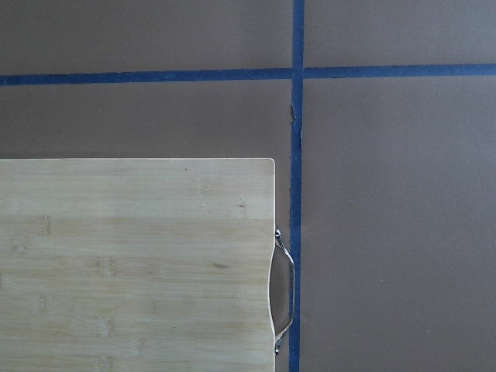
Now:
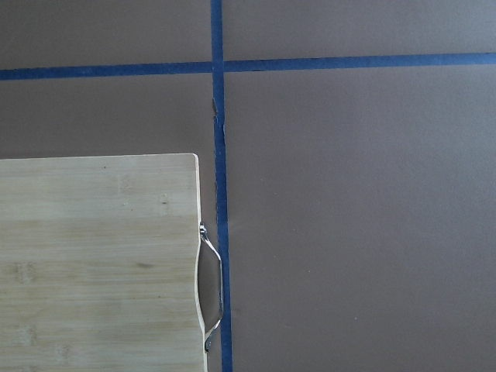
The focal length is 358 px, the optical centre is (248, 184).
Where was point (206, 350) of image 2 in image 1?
[276, 353]
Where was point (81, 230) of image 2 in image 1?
[161, 229]
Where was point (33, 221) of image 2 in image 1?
[116, 218]
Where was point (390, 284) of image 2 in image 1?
[466, 299]
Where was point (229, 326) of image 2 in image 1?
[297, 330]
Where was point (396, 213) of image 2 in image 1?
[476, 226]
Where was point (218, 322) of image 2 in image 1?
[288, 325]
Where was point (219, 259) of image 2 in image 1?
[292, 263]
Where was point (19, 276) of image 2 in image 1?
[101, 269]
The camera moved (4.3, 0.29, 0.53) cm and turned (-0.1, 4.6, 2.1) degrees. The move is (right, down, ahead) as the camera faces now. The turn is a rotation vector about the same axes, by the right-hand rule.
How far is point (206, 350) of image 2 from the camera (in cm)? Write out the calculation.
In image 1: (276, 353)
Lens distortion: small
Corrected for the turn = (276, 353) rotated by (0.1, -4.6, -2.1) degrees = (253, 351)
Disparity in x = 253 - 206 = 47 px
Pixels from centre = 253 - 248 = 5 px
Depth = (focal length * move right - pixels from centre * move ahead) / disparity = (358 * 4.3 - 5 * 0.53) / 47 = (1539.4 - 2.65) / 47 = 1536.75 / 47 = 32.7 cm
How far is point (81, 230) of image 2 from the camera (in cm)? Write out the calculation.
In image 1: (161, 229)
Lens distortion: small
Corrected for the turn = (161, 229) rotated by (0.1, -4.6, -2.1) degrees = (132, 233)
Disparity in x = 132 - 81 = 51 px
Pixels from centre = 132 - 248 = -116 px
Depth = (focal length * move right - pixels from centre * move ahead) / disparity = (358 * 4.3 - (-116) * 0.53) / 51 = (1539.4 - (-61.48)) / 51 = 1600.88 / 51 = 31.4 cm
